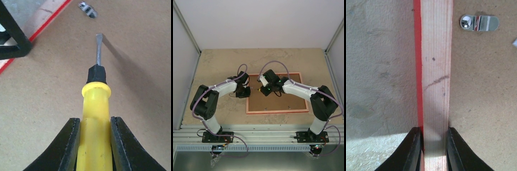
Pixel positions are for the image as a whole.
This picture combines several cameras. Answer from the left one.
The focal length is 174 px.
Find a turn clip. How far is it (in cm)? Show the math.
Pixel: (87, 9)
Opposite edges: (80, 2), (96, 17)
Apparent span = sqrt((96 - 80)^2 + (17 - 2)^2) = 22 px
True span ≈ 2.2 cm
Distance from the camera = focal length * true span / apparent span = 174 * 2.2 / 22 = 17.4 cm
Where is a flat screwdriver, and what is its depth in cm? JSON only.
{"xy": [94, 90], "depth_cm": 10.7}
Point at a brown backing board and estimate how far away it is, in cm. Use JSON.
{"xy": [164, 72], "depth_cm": 15.5}
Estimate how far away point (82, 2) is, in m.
0.171
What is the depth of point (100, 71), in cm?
12.3
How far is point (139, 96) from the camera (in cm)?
15.5
